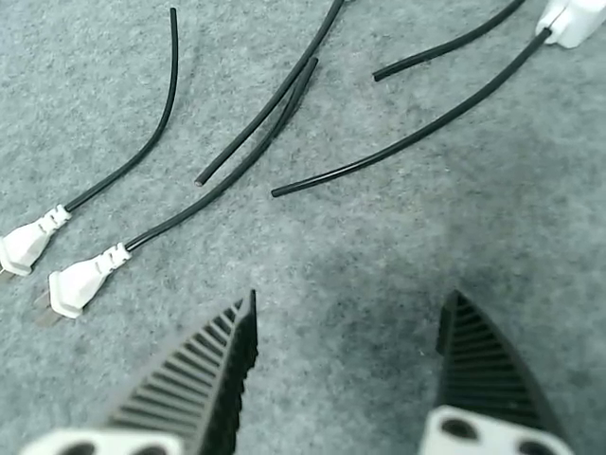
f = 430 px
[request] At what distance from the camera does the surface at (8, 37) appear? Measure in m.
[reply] The depth is 0.294m.
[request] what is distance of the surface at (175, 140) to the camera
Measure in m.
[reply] Approximately 0.221m.
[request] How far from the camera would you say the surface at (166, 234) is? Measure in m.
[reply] It's about 0.200m away.
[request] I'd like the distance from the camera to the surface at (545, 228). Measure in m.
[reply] The surface at (545, 228) sits about 0.160m away.
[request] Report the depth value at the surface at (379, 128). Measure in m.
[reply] Depth: 0.194m.
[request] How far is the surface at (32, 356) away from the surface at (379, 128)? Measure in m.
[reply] Somewhere around 0.187m.
